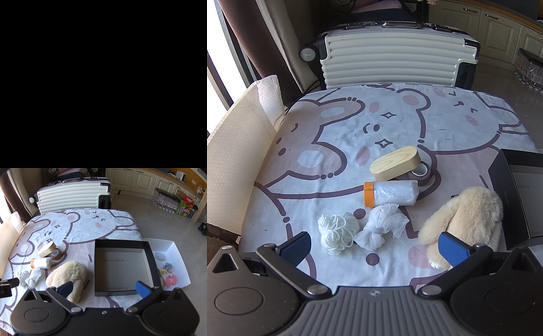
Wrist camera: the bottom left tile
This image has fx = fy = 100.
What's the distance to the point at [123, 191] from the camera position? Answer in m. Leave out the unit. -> 1.543
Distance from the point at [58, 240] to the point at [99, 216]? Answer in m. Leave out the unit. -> 0.254
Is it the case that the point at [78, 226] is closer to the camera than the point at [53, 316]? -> No
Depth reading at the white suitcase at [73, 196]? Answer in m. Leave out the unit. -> 0.531
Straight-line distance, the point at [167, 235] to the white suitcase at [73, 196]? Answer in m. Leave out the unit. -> 0.846
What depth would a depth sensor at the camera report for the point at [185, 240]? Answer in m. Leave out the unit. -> 0.729
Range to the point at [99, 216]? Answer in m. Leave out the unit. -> 0.518
